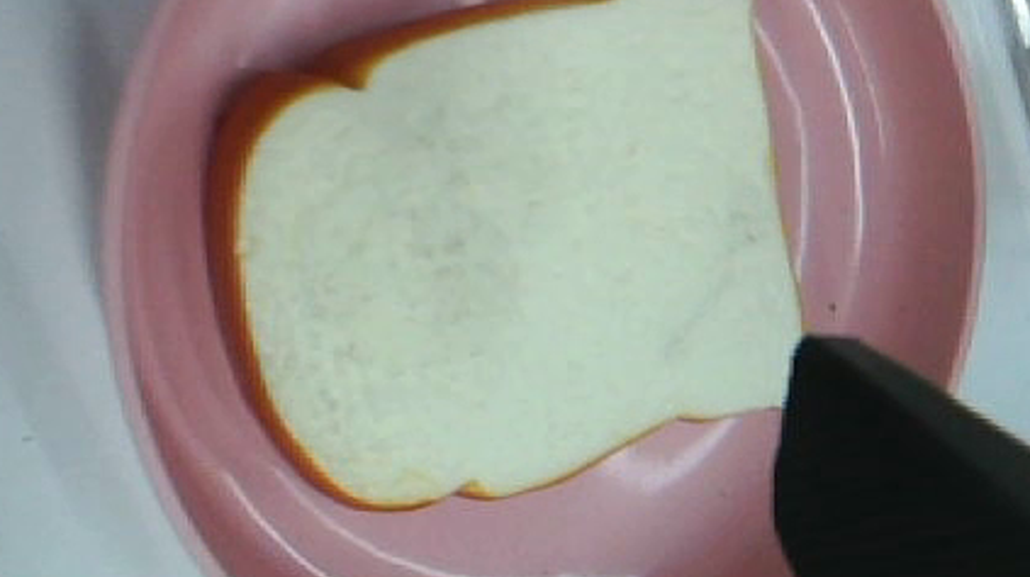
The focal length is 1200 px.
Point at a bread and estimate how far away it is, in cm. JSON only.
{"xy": [495, 237], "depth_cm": 25.2}
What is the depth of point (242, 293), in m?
0.238
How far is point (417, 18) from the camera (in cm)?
26.3
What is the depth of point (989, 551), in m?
0.088
